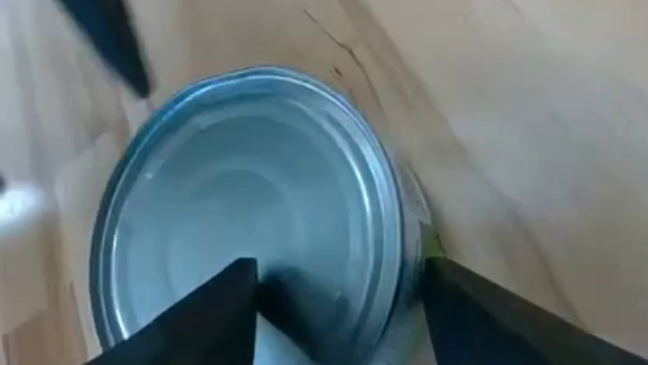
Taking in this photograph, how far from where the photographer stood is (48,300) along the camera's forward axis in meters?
0.18

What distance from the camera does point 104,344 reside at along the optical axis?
12.0cm

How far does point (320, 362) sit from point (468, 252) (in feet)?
0.15

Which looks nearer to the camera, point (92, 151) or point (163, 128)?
point (163, 128)

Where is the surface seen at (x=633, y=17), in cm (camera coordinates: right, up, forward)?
(7.1, 3.8, 11.9)

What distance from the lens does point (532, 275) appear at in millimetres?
115

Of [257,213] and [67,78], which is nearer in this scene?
[257,213]

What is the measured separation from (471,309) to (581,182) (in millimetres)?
51

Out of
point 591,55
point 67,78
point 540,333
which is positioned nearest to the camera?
point 540,333

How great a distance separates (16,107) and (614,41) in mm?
231

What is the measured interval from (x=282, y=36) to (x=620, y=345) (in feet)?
0.41

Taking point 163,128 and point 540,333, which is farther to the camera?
point 163,128

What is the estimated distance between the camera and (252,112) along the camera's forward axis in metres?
0.12

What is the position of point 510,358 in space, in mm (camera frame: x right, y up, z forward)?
(26, -25, 72)

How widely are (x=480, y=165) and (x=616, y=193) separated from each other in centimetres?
2.9

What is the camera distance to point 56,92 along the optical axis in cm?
21.1

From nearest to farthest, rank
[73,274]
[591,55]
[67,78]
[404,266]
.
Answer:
[404,266] → [591,55] → [73,274] → [67,78]

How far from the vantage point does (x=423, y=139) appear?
0.13m

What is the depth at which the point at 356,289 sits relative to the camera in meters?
0.10

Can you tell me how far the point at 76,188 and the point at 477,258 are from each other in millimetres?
150

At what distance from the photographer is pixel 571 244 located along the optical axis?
0.11m

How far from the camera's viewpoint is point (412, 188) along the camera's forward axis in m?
0.12

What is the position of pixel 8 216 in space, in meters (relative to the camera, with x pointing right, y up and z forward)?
(-0.134, -0.015, 0.206)
